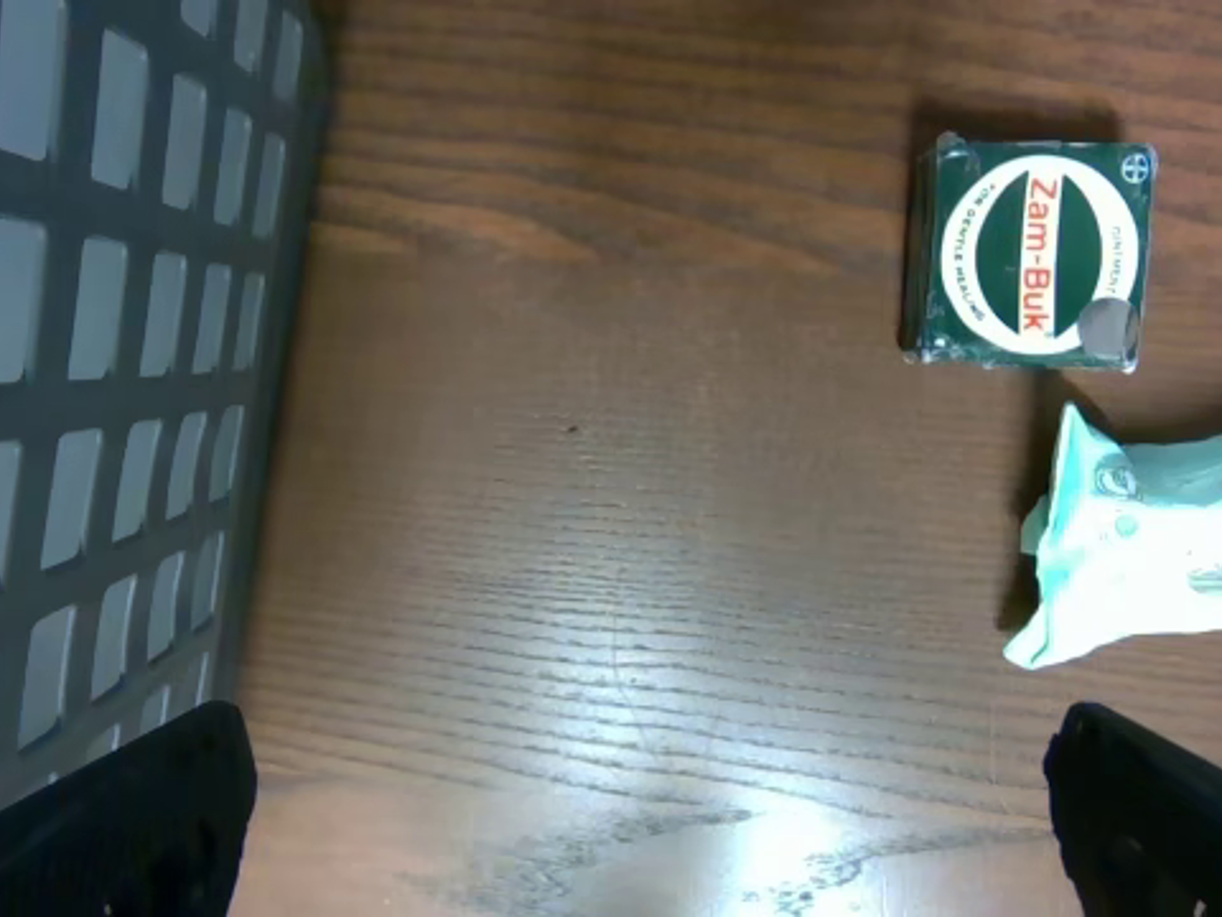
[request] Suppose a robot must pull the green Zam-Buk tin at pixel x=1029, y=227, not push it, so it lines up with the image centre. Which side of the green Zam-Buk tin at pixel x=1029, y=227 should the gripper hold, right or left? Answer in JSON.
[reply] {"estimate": "left"}
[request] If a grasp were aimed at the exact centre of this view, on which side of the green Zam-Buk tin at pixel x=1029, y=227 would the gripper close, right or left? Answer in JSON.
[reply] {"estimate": "left"}
